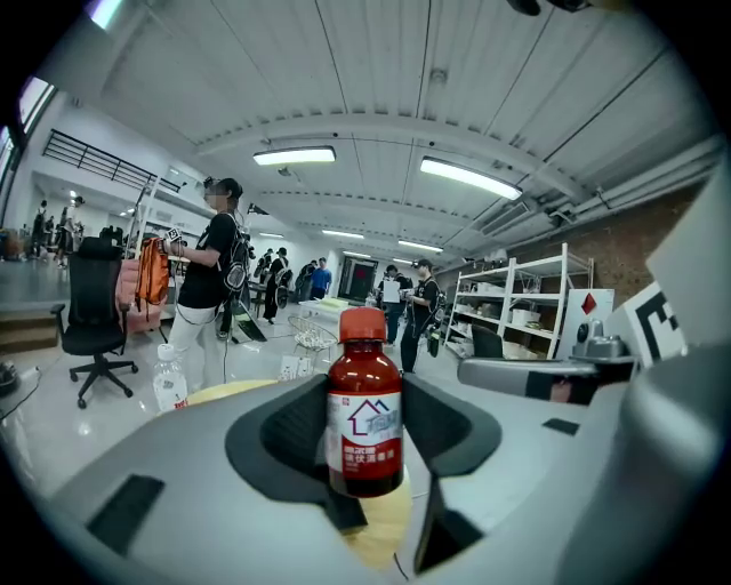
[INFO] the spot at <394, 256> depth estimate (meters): 4.80
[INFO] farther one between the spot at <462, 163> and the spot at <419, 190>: spot at <419, 190>
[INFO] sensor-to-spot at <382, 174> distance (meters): 2.39
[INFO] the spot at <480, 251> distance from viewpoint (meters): 4.30
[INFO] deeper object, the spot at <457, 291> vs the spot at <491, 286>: spot at <457, 291>
